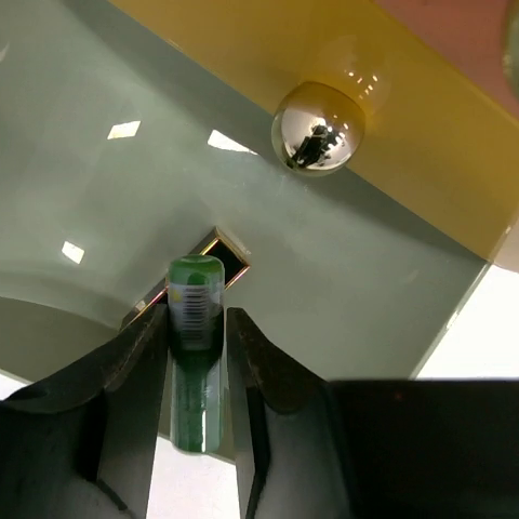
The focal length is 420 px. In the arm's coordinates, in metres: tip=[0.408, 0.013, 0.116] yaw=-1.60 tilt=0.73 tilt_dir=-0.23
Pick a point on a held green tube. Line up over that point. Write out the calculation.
Held green tube: pixel (196, 368)
Going straight down, the gripper lands at: (197, 314)
Gap right in the picture ≈ -0.003 m
Gap up in the picture ≈ -0.014 m
Picture right, in the arm's axes = (cos(yaw), sin(yaw)) = (cos(-1.60), sin(-1.60)) = (-0.029, -1.000)
Picture up, in the arm's axes = (-sin(yaw), cos(yaw)) = (1.000, -0.029)
Move = gap right × picture right + gap up × picture up = -0.003 × (-0.029, -1.000) + (-0.014) × (1.000, -0.029) = (-0.014, 0.003) m
Target = tip + move = (0.408, 0.013) + (-0.014, 0.003) = (0.394, 0.016) m
Distance to move = √((-0.014)² + 0.003²) = 0.014 m
Lined up to begin with (within 0.02 m)? 0.014 < 0.02, so yes
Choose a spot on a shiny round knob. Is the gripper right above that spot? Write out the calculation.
Shiny round knob: pixel (319, 128)
Going straight down, the gripper lands at: (197, 314)
Gap right in the picture ≈ 0.023 m
Gap up in the picture ≈ 0.058 m
Picture right, in the arm's axes = (cos(yaw), sin(yaw)) = (cos(-1.60), sin(-1.60)) = (-0.029, -1.000)
Picture up, in the arm's axes = (-sin(yaw), cos(yaw)) = (1.000, -0.029)
Move = gap right × picture right + gap up × picture up = 0.023 × (-0.029, -1.000) + 0.058 × (1.000, -0.029) = (0.057, -0.025) m
Target = tip + move = (0.408, 0.013) + (0.057, -0.025) = (0.465, -0.012) m
Distance to move = √(0.057² + (-0.025)²) = 0.062 m
Lined up (within 0.02 m)? 0.062 ≥ 0.02, so no
